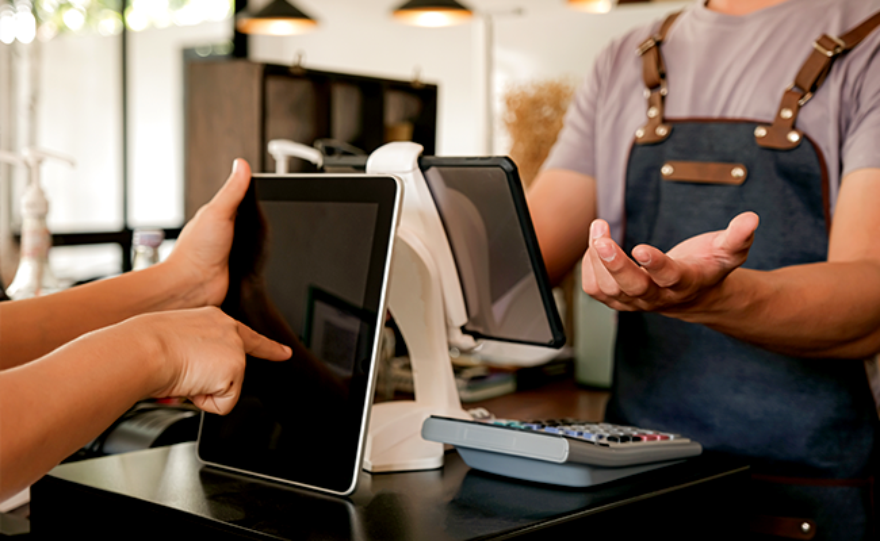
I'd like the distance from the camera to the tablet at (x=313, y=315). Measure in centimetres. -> 108.0 centimetres
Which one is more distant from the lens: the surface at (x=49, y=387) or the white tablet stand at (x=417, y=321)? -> the white tablet stand at (x=417, y=321)
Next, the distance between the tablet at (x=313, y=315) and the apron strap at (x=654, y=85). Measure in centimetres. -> 49.5 centimetres
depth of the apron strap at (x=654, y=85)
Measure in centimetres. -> 137.0 centimetres
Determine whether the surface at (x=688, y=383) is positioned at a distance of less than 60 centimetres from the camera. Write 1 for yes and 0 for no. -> 0
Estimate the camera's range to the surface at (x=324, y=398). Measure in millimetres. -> 1061 millimetres
